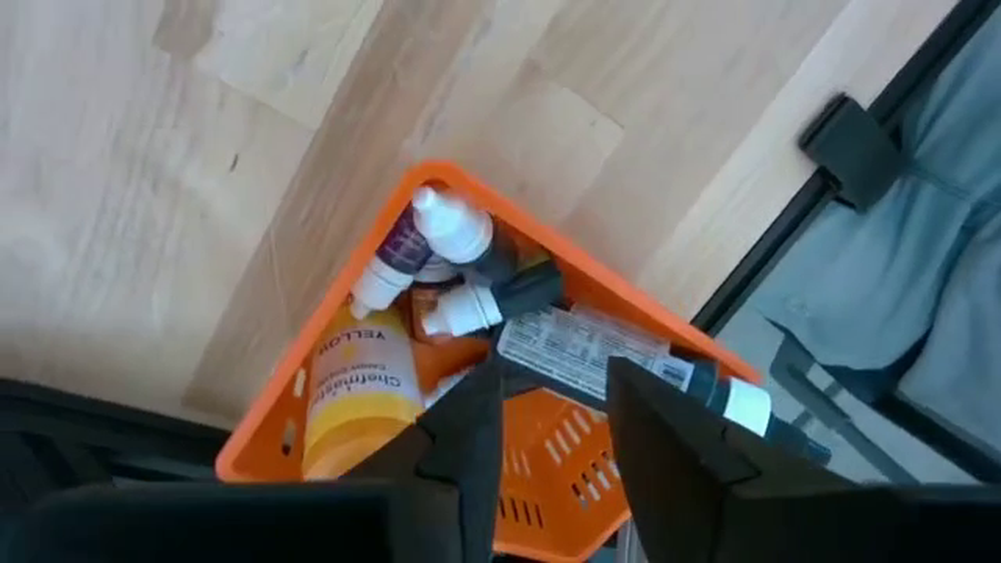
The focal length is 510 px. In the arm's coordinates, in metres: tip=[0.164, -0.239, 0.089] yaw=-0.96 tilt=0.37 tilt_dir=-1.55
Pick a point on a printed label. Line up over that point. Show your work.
Printed label: pixel (560, 343)
Going straight down, the gripper lands at: (489, 270)
Error right in the image ≈ 0.023 m
Error up in the image ≈ -0.031 m
Image right, in the arm's axes = (cos(yaw), sin(yaw)) = (cos(-0.96), sin(-0.96)) = (0.574, -0.819)
Image up, in the arm's axes = (-sin(yaw), cos(yaw)) = (0.819, 0.574)
Move = error right × image right + error up × image up = 0.023 × (0.574, -0.819) + (-0.031) × (0.819, 0.574) = (-0.012, -0.037) m
New position = tip + move = (0.164, -0.239) + (-0.012, -0.037) = (0.152, -0.276) m
Distance to move = √((-0.012)² + (-0.037)²) = 0.039 m
Lined up before the move (within 0.02 m)? 0.039 ≥ 0.02, so no
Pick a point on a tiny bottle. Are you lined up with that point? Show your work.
Tiny bottle: pixel (474, 307)
Going straight down, the gripper lands at: (489, 270)
Error right in the image ≈ -0.005 m
Error up in the image ≈ -0.014 m
Image right, in the arm's axes = (cos(yaw), sin(yaw)) = (cos(-0.96), sin(-0.96)) = (0.574, -0.819)
Image up, in the arm's axes = (-sin(yaw), cos(yaw)) = (0.819, 0.574)
Move = error right × image right + error up × image up = -0.005 × (0.574, -0.819) + (-0.014) × (0.819, 0.574) = (-0.014, -0.004) m
New position = tip + move = (0.164, -0.239) + (-0.014, -0.004) = (0.150, -0.243) m
Distance to move = √((-0.014)² + (-0.004)²) = 0.015 m
Lined up (within 0.02 m)? 0.015 < 0.02, so yes
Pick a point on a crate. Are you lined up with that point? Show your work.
Crate: pixel (560, 502)
Going straight down, the gripper lands at: (489, 270)
Error right in the image ≈ 0.030 m
Error up in the image ≈ -0.123 m
Image right, in the arm's axes = (cos(yaw), sin(yaw)) = (cos(-0.96), sin(-0.96)) = (0.574, -0.819)
Image up, in the arm's axes = (-sin(yaw), cos(yaw)) = (0.819, 0.574)
Move = error right × image right + error up × image up = 0.030 × (0.574, -0.819) + (-0.123) × (0.819, 0.574) = (-0.084, -0.095) m
New position = tip + move = (0.164, -0.239) + (-0.084, -0.095) = (0.080, -0.334) m
Distance to move = √((-0.084)² + (-0.095)²) = 0.127 m
Lined up (within 0.02 m)? 0.127 ≥ 0.02, so no
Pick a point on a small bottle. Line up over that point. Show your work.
Small bottle: pixel (460, 233)
Going straight down, the gripper lands at: (489, 270)
Error right in the image ≈ -0.010 m
Error up in the image ≈ 0.017 m
Image right, in the arm's axes = (cos(yaw), sin(yaw)) = (cos(-0.96), sin(-0.96)) = (0.574, -0.819)
Image up, in the arm's axes = (-sin(yaw), cos(yaw)) = (0.819, 0.574)
Move = error right × image right + error up × image up = -0.010 × (0.574, -0.819) + 0.017 × (0.819, 0.574) = (0.008, 0.018) m
New position = tip + move = (0.164, -0.239) + (0.008, 0.018) = (0.172, -0.221) m
Distance to move = √(0.008² + 0.018²) = 0.01970 m
Lined up before the move (within 0.02 m)? 0.01970 < 0.02, so yes
